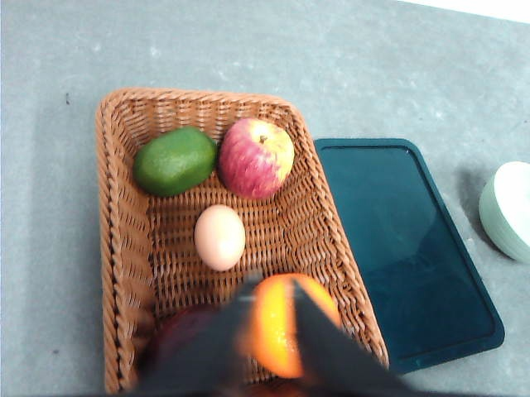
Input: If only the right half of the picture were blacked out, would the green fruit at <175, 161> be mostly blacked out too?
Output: no
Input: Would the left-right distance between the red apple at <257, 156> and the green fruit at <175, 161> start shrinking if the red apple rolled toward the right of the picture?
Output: no
